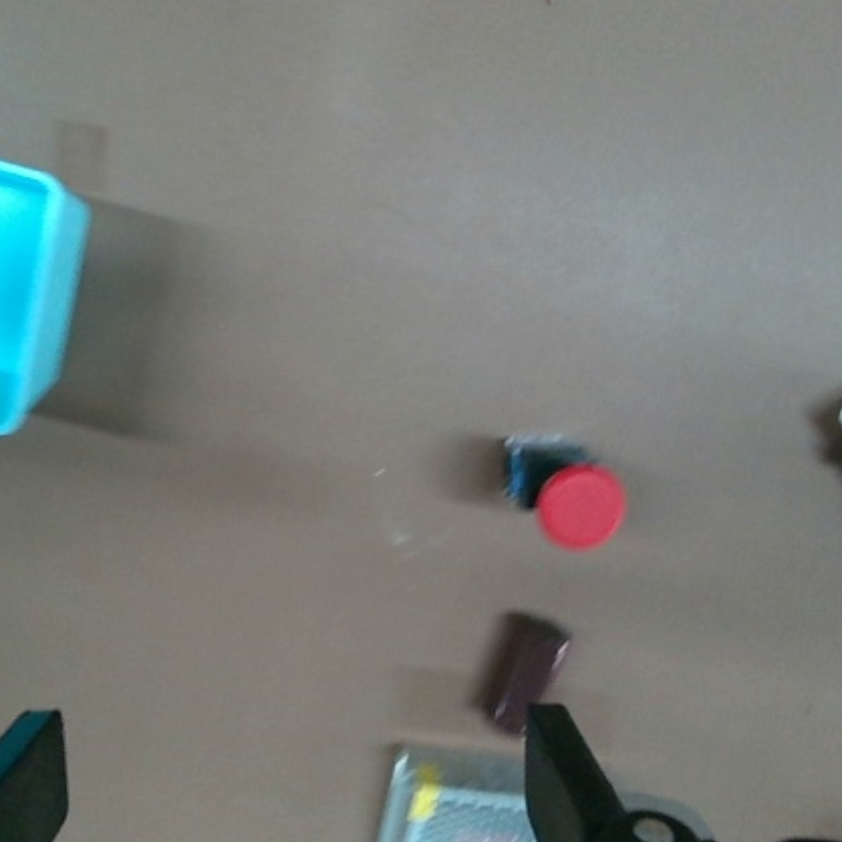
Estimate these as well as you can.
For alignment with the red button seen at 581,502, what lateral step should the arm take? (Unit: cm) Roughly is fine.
12 right
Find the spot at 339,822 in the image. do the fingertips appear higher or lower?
higher
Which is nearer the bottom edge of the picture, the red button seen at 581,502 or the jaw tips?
the jaw tips
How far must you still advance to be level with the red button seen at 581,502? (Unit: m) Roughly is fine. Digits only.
0.20
